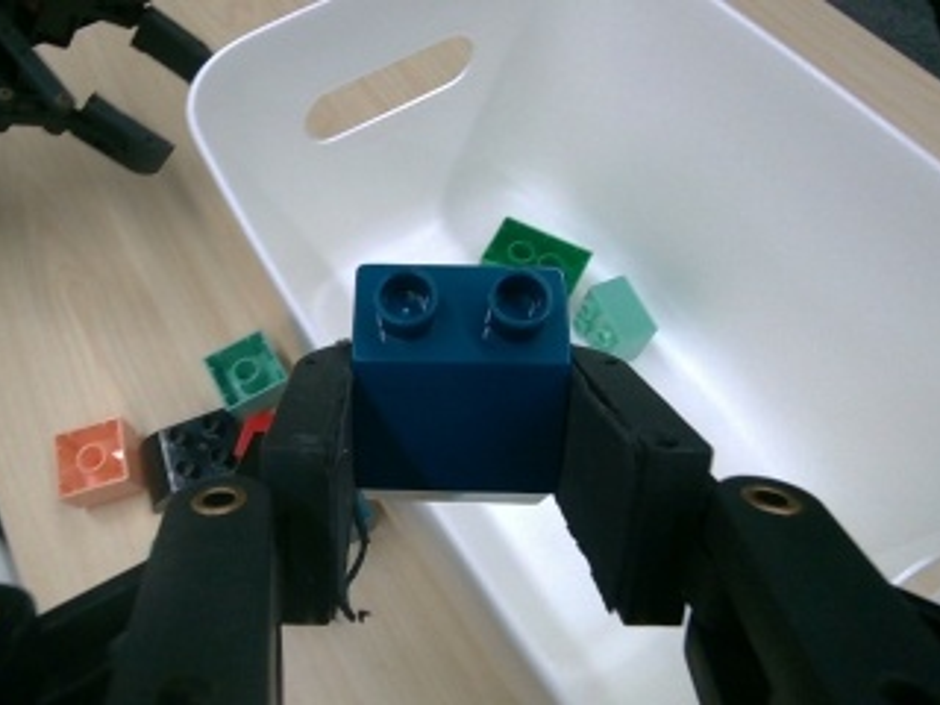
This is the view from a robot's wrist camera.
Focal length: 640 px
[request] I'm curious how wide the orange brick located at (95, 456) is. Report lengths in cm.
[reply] roughly 3.6 cm
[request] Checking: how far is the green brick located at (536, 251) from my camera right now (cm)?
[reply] roughly 32.5 cm
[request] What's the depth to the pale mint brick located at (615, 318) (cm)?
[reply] roughly 29.2 cm
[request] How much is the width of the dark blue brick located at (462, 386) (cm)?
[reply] roughly 3.1 cm
